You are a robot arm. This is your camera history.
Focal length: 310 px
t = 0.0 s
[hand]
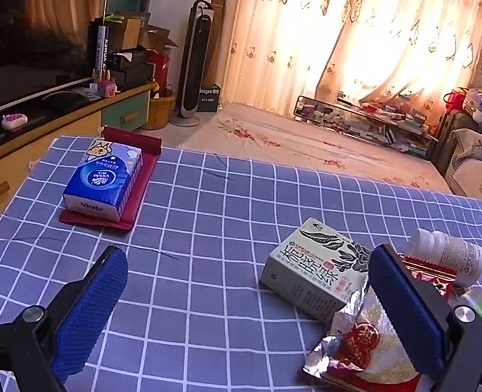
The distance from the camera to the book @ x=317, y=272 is 21.4 centimeters.
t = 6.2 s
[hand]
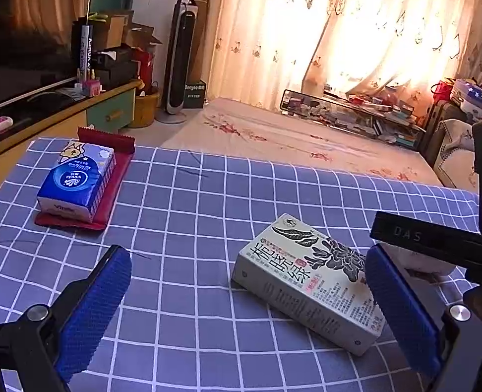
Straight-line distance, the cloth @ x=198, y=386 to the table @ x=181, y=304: 6.4 centimeters.
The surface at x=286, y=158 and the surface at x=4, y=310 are 160.6 centimeters apart.
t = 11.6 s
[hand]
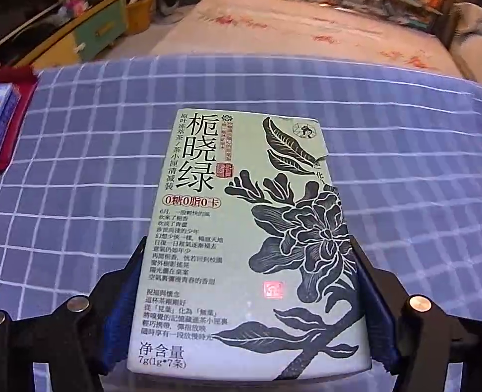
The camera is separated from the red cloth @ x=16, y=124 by 21.0 centimeters.
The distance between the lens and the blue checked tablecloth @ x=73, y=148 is 20.8 centimeters.
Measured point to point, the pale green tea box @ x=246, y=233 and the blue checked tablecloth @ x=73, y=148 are 17.4 centimeters apart.
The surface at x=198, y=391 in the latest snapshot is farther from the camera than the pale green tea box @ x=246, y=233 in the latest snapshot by 2.5 centimeters.
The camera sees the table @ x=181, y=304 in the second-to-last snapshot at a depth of 20.5 centimeters.
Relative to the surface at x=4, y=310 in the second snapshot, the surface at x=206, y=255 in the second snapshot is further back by 9.4 centimeters.
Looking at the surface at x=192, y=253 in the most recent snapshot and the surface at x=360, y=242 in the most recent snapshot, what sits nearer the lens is the surface at x=192, y=253 in the most recent snapshot.
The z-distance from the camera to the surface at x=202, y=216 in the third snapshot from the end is 28.5 centimeters.
